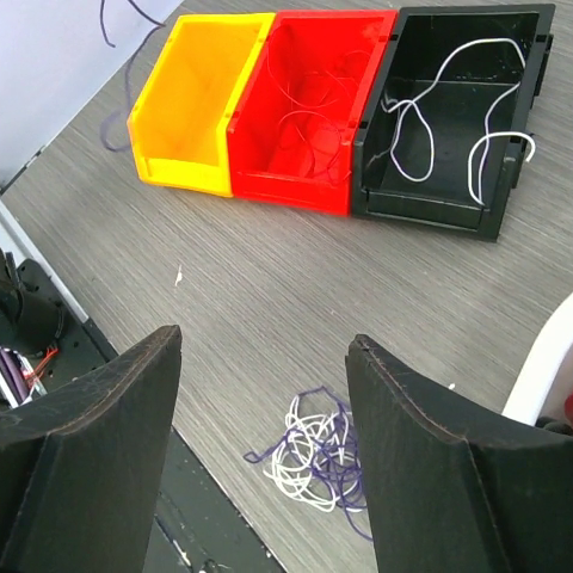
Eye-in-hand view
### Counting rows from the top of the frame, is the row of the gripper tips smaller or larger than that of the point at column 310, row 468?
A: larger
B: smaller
B

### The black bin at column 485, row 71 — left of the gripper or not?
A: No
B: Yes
A

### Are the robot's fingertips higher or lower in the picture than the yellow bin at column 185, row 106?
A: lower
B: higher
A

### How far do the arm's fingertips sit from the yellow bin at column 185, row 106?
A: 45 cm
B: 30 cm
A

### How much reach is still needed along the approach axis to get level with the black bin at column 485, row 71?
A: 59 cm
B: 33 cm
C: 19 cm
B

